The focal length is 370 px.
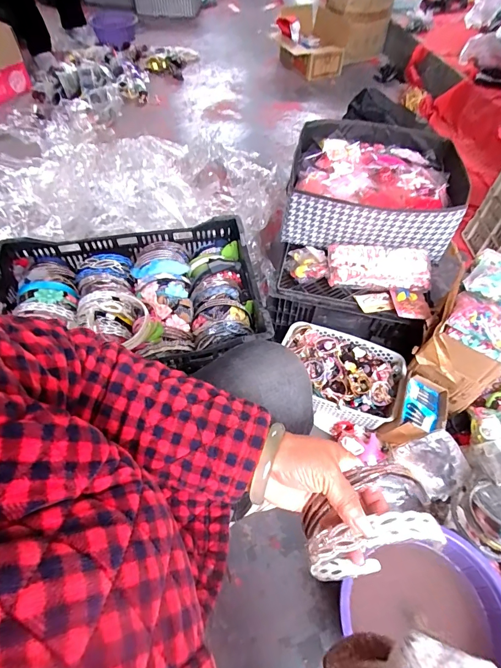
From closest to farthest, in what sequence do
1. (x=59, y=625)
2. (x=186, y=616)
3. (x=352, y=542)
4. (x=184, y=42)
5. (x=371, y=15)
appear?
1. (x=59, y=625)
2. (x=186, y=616)
3. (x=352, y=542)
4. (x=371, y=15)
5. (x=184, y=42)

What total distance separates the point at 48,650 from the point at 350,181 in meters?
0.925

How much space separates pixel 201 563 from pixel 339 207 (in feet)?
2.395

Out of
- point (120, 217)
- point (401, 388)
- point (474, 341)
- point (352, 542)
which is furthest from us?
point (120, 217)

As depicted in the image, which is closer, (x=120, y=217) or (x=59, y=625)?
(x=59, y=625)

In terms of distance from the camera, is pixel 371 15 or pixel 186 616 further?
pixel 371 15

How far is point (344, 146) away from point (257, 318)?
0.502m

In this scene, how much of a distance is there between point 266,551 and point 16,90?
8.625ft

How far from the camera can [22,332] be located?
275 mm

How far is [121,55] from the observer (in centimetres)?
209.6

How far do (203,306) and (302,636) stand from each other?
690 mm

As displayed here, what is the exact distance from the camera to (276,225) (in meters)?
1.298

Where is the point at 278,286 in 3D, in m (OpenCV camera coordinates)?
(0.070, -0.117, 0.907)

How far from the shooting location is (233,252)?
0.999 m

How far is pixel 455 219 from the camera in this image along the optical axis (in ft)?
2.670

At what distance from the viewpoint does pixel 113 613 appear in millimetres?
169

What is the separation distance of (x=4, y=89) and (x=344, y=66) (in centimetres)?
194.6

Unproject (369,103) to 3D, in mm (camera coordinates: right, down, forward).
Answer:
(480, -929, 1472)

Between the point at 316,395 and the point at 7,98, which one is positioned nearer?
the point at 316,395

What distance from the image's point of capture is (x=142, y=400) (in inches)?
12.79

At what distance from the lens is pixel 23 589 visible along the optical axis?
0.147 meters

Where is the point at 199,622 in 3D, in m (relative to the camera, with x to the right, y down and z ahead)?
(-0.032, 0.180, 0.228)

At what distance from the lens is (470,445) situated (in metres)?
0.808
